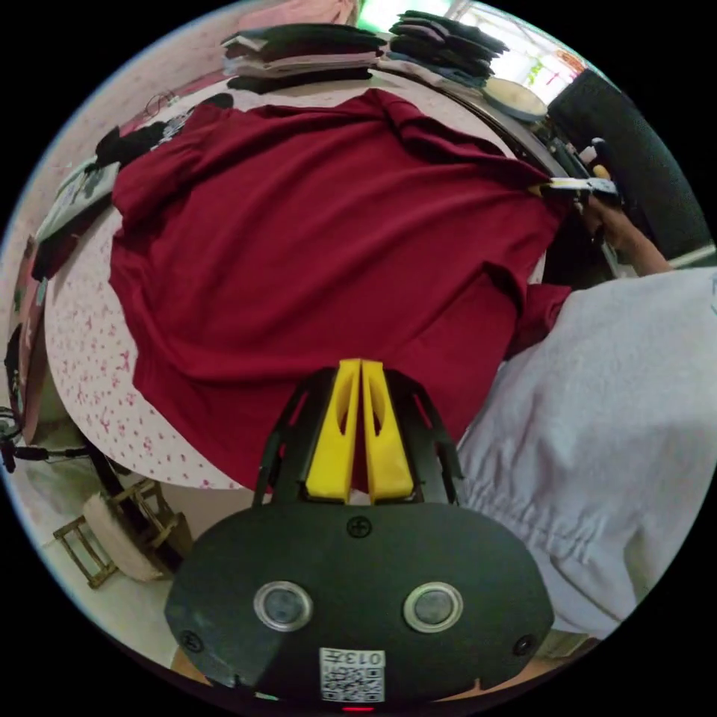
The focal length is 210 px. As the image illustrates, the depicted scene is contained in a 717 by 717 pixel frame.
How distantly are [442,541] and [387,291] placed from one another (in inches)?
7.03

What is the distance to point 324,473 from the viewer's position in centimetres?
6.5

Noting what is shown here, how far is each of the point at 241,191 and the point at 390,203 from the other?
156mm

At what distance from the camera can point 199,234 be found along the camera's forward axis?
6.45 inches

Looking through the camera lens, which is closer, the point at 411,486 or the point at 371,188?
the point at 411,486

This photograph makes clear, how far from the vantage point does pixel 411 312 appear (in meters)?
0.18

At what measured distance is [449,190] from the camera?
0.14 m

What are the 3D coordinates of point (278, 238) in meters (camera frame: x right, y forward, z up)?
(-0.079, 0.170, 0.119)

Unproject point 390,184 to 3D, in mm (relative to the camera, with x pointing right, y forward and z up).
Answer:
(27, 148, 163)

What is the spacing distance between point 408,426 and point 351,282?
14.1 centimetres

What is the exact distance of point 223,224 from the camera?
162 millimetres

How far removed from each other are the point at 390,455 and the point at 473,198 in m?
0.23

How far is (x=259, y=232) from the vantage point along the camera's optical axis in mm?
169

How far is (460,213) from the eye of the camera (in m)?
0.16

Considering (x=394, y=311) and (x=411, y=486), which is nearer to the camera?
(x=411, y=486)

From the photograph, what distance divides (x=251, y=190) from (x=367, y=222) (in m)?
0.13

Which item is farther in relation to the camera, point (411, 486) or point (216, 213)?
point (216, 213)

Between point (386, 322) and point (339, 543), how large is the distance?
0.557 ft

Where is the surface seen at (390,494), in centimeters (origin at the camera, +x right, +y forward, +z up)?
(1.0, 6.1, -4.3)

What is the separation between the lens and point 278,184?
0.15 metres

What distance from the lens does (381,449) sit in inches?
2.91
